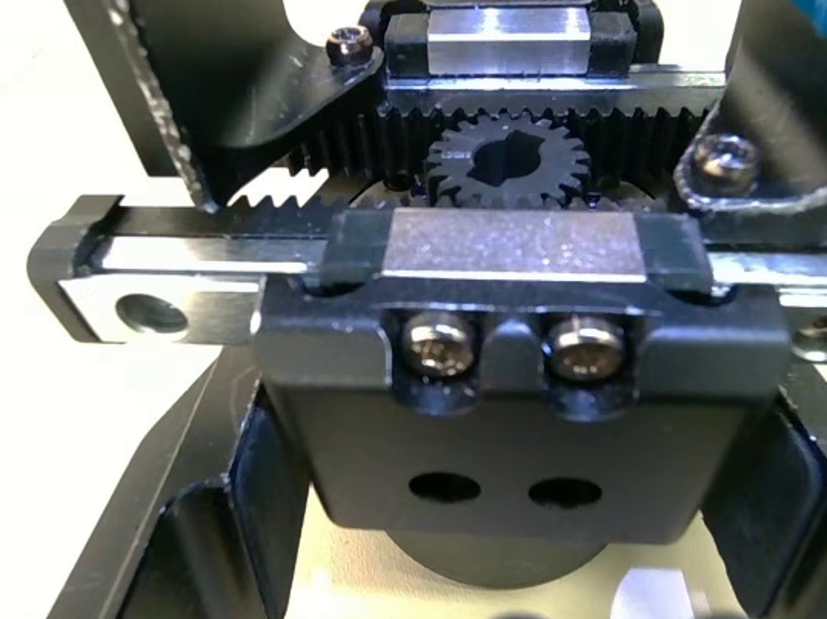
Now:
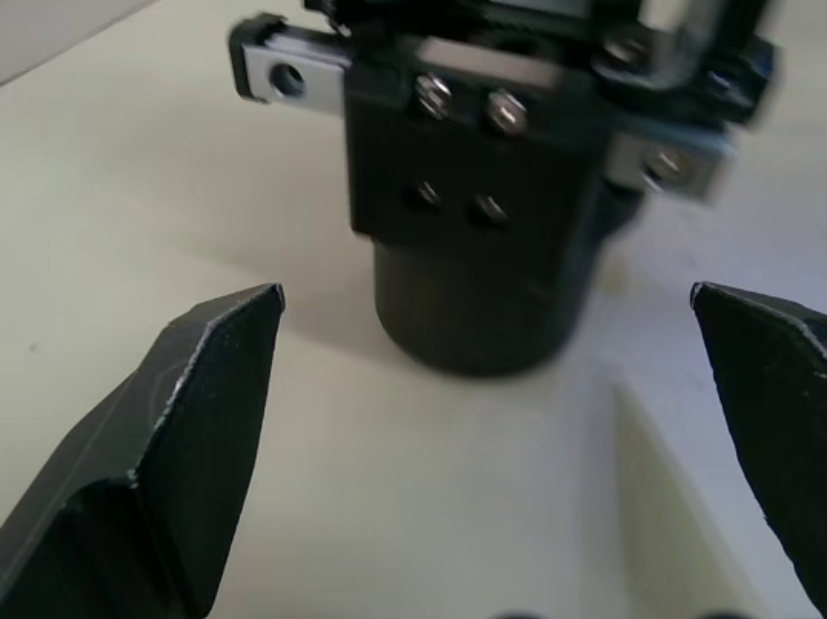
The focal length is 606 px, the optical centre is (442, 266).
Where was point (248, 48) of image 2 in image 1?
[69, 283]
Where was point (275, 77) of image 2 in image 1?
[130, 310]
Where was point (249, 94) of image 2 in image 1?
[94, 339]
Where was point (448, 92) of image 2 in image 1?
[467, 337]
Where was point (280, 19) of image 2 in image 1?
[111, 203]
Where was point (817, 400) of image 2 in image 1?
on the gripper
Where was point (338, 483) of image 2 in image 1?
out of view
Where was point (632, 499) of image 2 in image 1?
out of view
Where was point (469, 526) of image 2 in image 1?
out of view
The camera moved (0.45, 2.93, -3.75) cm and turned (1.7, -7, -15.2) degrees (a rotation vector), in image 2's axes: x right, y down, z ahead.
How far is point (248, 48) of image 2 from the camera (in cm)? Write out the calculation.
In image 1: (69, 283)
Lens distortion: small
With the camera's turn undone = (69, 283) rotated by (-1.7, 7, 15.2) degrees = (170, 216)
Parallax in y = 216 − 48 = 168 px
Pixels from centre = 216 − 266 = -50 px
Depth = (focal length × move down − pixels from centre × move ahead) / parallax = (606 × 2.93 − (-50) × (-3.75)) / 168 = (1775.58 − 187.5) / 168 = 1588.08 / 168 = 9.5 cm
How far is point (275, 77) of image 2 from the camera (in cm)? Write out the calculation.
In image 1: (130, 310)
Lens distortion: small
With the camera's turn undone = (130, 310) rotated by (-1.7, 7, 15.2) degrees = (215, 255)
Parallax in y = 255 − 77 = 178 px
Pixels from centre = 255 − 266 = -11 px
Depth = (focal length × move down − pixels from centre × move ahead) / parallax = (606 × 2.93 − (-11) × (-3.75)) / 178 = (1775.58 − 41.25) / 178 = 1734.33 / 178 = 9.7 cm
